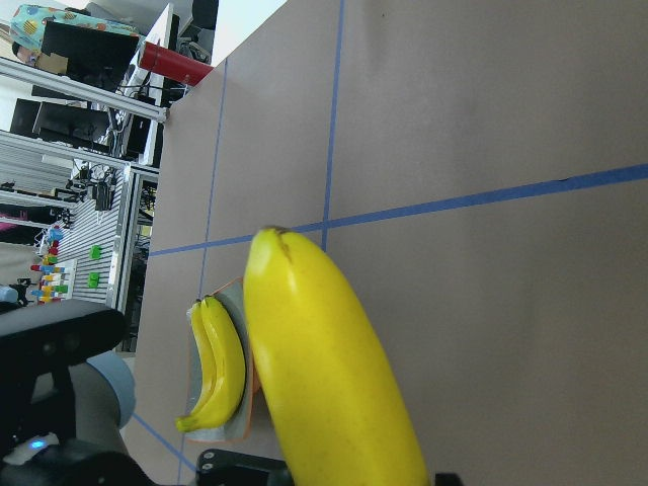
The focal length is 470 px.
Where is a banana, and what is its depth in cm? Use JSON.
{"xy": [340, 419], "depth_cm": 13.2}
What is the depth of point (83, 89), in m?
1.148
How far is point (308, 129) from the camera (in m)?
0.665
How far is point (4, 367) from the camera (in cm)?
20.1
